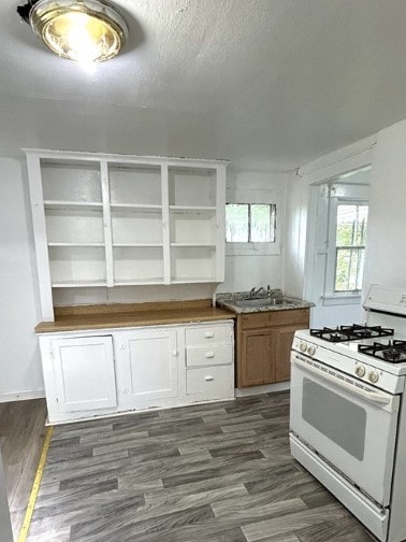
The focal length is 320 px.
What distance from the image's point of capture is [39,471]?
2.04 m

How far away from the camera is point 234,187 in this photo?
3.82 metres

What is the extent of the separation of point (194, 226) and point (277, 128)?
1327 millimetres

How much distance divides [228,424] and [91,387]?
126 cm

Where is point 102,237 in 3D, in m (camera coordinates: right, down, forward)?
(-1.02, -0.31, 3.36)

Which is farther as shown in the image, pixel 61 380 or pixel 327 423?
pixel 61 380

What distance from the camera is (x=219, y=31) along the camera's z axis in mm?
1477

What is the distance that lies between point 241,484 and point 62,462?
128cm

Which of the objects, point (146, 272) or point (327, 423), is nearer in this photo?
point (327, 423)

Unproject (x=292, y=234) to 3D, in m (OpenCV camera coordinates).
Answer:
(1.04, -0.38, 3.91)

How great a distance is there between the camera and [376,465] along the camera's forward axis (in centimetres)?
146

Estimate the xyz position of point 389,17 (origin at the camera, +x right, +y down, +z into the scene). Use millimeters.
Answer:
(715, -950, 1421)

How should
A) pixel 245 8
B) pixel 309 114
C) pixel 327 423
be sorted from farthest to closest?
pixel 309 114, pixel 327 423, pixel 245 8

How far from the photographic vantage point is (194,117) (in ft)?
7.70

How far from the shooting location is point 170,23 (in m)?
1.42

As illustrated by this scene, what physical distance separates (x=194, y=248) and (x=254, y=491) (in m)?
2.42

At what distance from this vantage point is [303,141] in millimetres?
2885

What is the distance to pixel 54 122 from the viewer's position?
2.38 meters

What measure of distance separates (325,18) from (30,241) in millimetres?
2946

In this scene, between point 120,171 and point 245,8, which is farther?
point 120,171

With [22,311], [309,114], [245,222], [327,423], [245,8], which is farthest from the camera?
[245,222]

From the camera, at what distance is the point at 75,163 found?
324 cm

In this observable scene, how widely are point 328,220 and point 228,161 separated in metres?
1.34
